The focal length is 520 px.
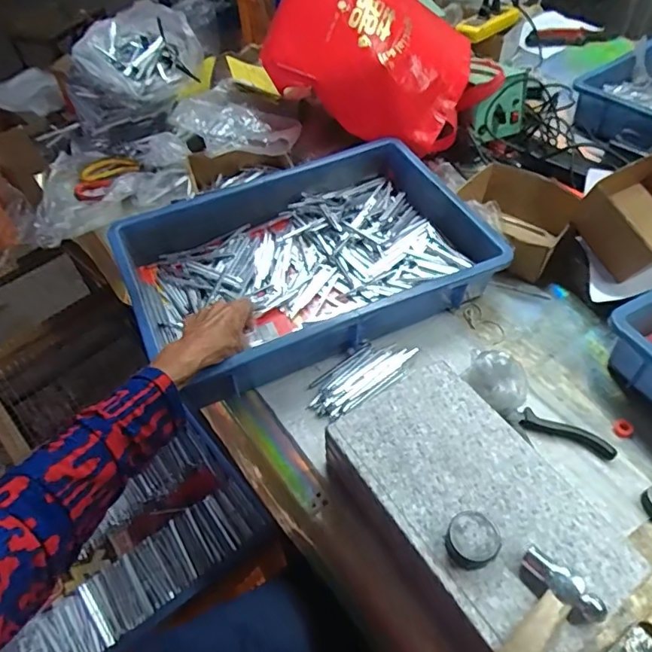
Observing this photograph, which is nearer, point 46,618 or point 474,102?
point 46,618

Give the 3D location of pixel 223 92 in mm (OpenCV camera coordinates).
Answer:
(-171, -391, 876)

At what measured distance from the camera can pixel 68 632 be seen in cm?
67.1

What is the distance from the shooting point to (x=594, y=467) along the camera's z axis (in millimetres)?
531

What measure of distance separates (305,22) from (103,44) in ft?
1.704

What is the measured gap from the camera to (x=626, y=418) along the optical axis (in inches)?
22.42

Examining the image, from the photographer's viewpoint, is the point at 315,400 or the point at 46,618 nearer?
the point at 315,400

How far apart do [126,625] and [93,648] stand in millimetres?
43

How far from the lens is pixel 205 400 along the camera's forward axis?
0.582m

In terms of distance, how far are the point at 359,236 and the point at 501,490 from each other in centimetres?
41.3

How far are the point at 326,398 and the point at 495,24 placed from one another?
917 mm

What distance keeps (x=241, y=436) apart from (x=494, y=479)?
0.960 ft

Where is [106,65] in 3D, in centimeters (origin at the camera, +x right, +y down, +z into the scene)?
(-41.9, -49.8, 100.0)

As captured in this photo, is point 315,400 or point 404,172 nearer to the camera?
point 315,400

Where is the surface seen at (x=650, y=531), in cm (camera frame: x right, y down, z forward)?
(30.2, 19.1, 48.7)

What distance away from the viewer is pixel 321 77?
0.791 m

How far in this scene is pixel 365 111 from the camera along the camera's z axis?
2.710ft

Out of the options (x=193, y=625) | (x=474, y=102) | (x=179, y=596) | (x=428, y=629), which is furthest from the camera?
(x=474, y=102)

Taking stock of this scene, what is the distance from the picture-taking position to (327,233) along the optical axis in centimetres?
75.0

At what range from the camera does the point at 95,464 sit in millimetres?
426

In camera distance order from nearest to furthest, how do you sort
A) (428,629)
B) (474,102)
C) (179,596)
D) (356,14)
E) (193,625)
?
(428,629) → (193,625) → (179,596) → (356,14) → (474,102)

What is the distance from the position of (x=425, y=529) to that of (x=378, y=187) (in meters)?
0.538

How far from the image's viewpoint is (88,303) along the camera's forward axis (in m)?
1.110
